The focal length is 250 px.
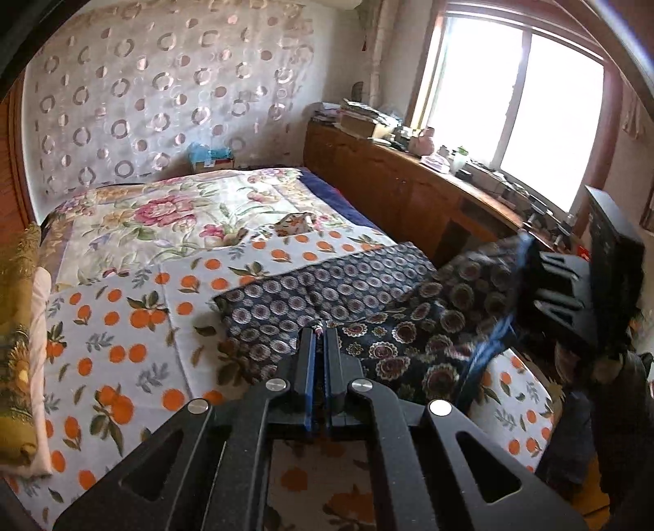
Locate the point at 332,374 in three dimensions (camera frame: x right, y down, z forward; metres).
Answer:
(0.004, 0.035, 0.086)

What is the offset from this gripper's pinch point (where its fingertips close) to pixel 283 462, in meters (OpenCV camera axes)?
(-0.028, 0.107, 0.022)

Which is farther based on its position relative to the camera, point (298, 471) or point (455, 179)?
point (455, 179)

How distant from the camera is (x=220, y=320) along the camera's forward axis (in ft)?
0.795

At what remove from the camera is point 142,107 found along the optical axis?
1107mm

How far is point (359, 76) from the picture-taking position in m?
1.687

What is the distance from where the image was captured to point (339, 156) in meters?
1.760

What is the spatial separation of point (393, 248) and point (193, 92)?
1.852 metres

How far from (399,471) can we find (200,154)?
1.972 metres

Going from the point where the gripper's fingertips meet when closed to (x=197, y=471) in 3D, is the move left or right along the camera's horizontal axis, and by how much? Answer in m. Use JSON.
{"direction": "left", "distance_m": 0.031}

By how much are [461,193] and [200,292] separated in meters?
1.336

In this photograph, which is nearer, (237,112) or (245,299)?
(245,299)

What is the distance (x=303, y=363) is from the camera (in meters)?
0.094

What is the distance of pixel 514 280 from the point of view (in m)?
0.157

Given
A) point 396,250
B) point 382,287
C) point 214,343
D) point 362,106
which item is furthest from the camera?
point 362,106

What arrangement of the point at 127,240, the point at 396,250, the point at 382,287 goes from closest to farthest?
the point at 382,287 < the point at 396,250 < the point at 127,240

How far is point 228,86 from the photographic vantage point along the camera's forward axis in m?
1.373

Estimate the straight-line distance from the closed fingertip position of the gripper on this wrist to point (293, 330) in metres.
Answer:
0.106

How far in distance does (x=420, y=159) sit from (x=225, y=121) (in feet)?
4.727

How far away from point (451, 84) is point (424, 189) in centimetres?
96.7

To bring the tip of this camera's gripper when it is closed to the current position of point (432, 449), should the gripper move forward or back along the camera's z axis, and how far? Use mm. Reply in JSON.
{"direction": "back", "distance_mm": 77}

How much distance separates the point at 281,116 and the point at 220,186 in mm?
1108

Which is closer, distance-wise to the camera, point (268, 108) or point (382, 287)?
point (382, 287)

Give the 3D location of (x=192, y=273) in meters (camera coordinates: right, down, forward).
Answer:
(-0.156, -0.003, 0.282)

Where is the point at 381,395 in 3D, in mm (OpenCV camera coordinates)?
(19, 37, 72)

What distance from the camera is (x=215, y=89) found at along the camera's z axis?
1.341 m

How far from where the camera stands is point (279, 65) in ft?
4.662
